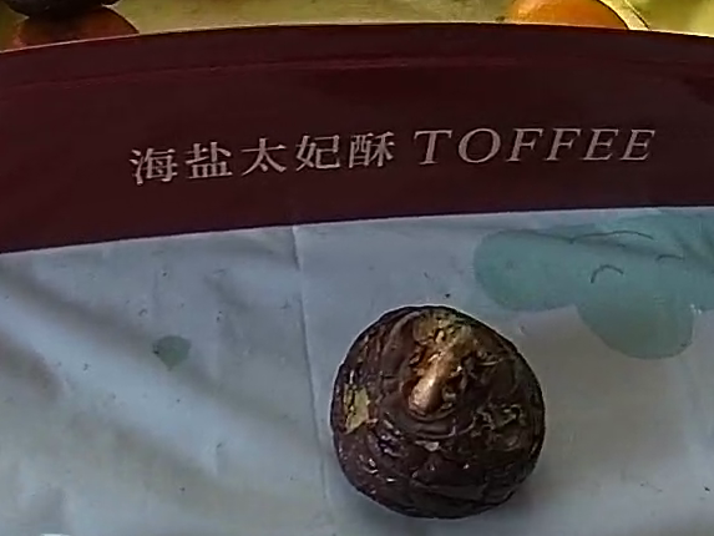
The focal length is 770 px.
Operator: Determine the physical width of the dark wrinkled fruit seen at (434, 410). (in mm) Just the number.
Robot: 37
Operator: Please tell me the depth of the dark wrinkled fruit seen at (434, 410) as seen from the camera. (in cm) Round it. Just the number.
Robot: 12
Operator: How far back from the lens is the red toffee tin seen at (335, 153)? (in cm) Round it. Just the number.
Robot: 16
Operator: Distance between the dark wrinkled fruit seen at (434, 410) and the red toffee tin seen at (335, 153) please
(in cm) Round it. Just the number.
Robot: 7
